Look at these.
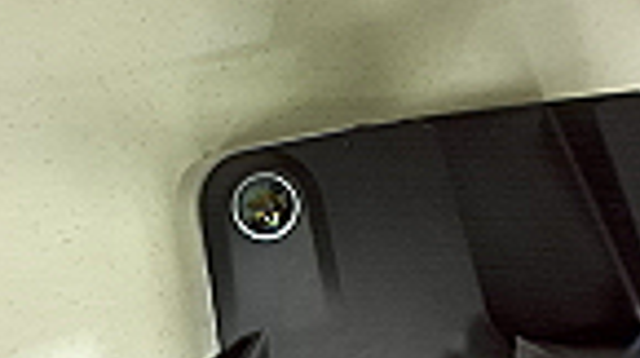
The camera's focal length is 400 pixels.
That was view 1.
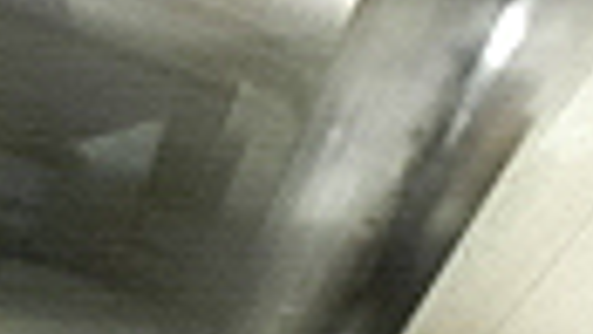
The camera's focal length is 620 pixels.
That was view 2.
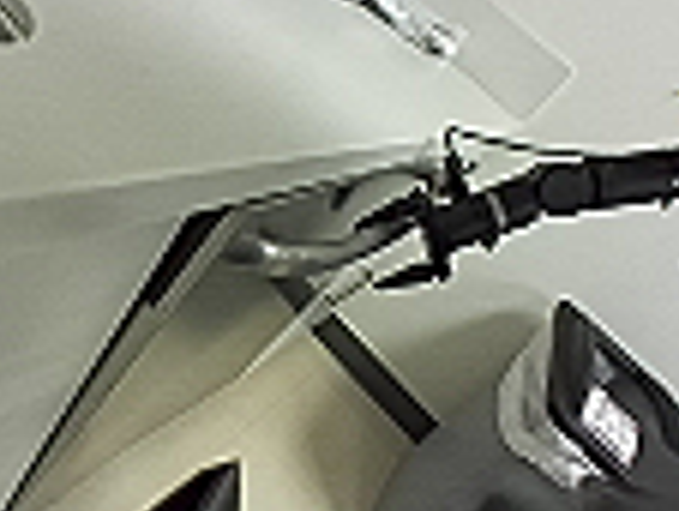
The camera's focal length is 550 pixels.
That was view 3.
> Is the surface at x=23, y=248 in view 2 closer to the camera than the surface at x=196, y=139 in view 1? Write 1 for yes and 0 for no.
1
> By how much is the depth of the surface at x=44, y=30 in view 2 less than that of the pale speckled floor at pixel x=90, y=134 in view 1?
42.2 cm.
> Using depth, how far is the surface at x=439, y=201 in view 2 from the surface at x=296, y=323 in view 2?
About 2.7 cm.
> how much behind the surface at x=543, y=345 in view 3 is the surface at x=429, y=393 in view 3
About 46.1 cm.
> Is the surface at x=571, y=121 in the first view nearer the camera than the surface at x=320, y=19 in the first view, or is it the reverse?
The surface at x=571, y=121 in the first view.
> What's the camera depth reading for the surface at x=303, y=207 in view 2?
About 9.4 cm.
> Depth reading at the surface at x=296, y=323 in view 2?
About 9.1 cm.
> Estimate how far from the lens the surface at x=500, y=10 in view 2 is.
About 8.0 cm.
